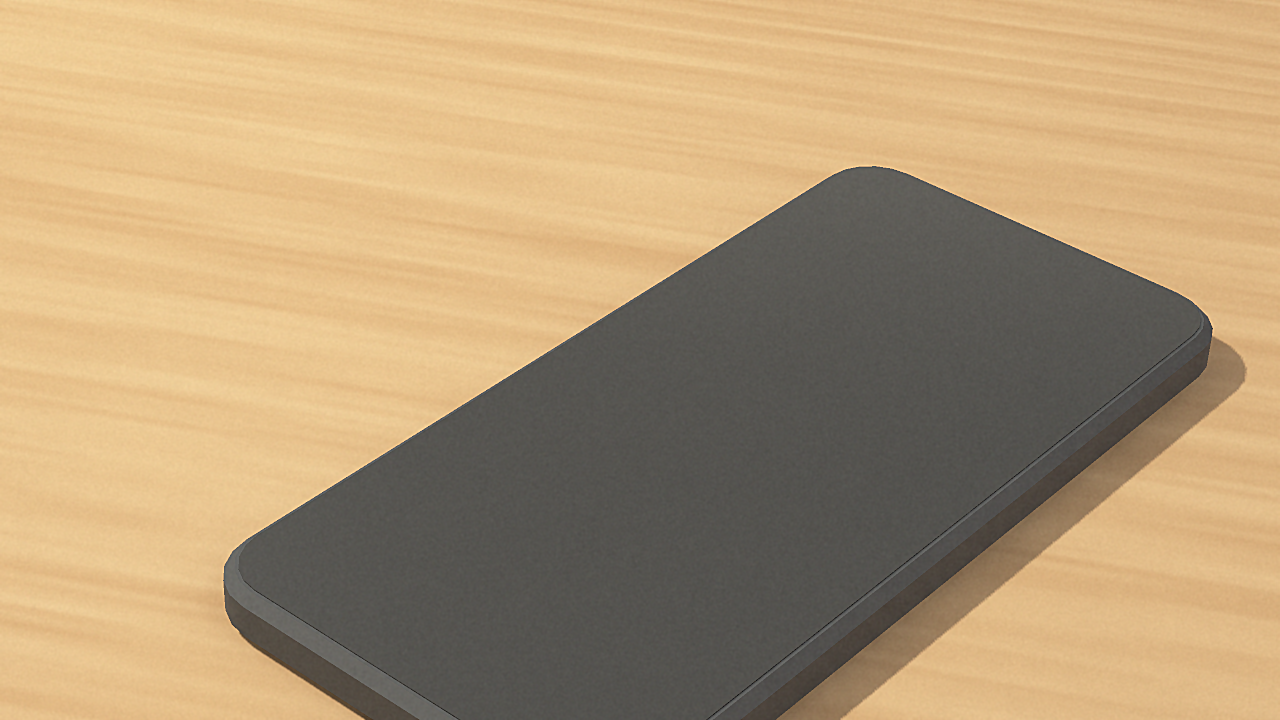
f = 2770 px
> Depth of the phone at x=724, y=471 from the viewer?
14.9 inches
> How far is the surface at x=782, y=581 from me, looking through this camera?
14.1 inches
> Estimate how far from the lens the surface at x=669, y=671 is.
13.5 inches
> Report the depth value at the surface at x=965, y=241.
16.8 inches
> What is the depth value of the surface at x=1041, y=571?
14.8 inches
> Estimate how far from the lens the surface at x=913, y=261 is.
16.6 inches
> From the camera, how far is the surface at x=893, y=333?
16.0 inches
